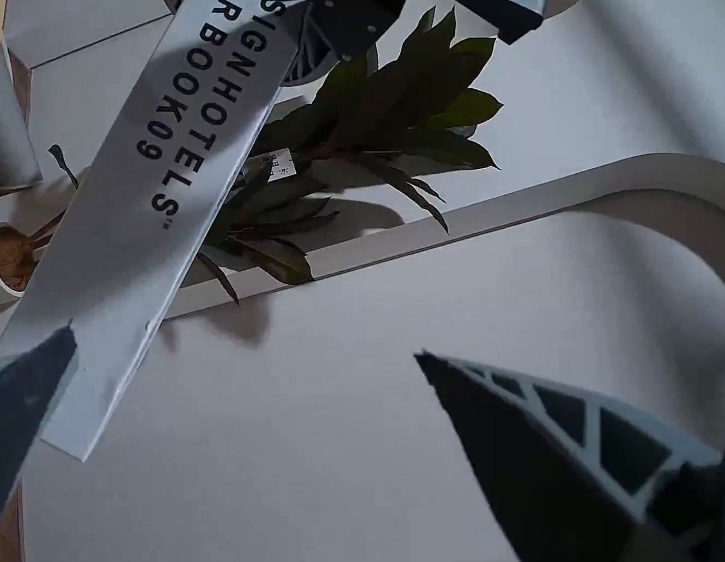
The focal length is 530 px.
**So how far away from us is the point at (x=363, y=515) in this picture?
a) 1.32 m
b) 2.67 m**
a)

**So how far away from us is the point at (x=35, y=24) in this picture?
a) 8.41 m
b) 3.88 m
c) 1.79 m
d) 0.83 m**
c)

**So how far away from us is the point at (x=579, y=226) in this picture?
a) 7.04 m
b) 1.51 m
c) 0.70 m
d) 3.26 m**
b)

